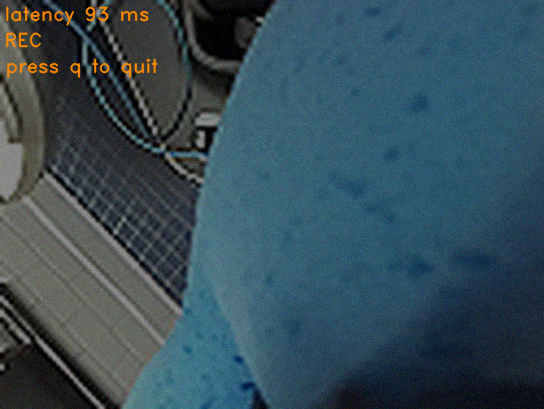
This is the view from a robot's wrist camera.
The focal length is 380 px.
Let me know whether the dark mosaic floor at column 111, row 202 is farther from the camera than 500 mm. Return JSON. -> {"estimate": true}
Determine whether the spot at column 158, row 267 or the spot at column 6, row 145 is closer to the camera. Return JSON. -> {"estimate": "spot at column 6, row 145"}
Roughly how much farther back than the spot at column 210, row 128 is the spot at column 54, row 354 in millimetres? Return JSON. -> {"estimate_mm": 439}
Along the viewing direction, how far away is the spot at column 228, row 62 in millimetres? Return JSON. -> {"estimate_mm": 389}
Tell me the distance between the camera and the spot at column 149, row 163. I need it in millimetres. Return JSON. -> {"estimate_mm": 934}
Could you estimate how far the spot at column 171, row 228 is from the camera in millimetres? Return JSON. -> {"estimate_mm": 992}
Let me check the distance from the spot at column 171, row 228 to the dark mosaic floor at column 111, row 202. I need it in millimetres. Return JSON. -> {"estimate_mm": 209}
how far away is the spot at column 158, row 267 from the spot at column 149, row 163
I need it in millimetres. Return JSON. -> {"estimate_mm": 317}
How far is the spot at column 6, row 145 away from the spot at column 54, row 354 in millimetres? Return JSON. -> {"estimate_mm": 626}
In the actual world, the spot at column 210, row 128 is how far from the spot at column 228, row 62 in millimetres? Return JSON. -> {"estimate_mm": 83}
